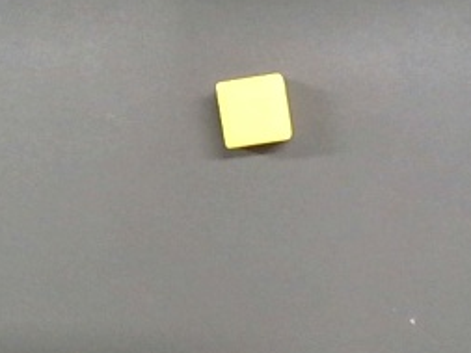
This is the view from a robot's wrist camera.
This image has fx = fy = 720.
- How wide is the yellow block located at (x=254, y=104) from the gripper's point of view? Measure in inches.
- 2.0 inches
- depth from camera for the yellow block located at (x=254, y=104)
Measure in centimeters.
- 54.2 centimeters
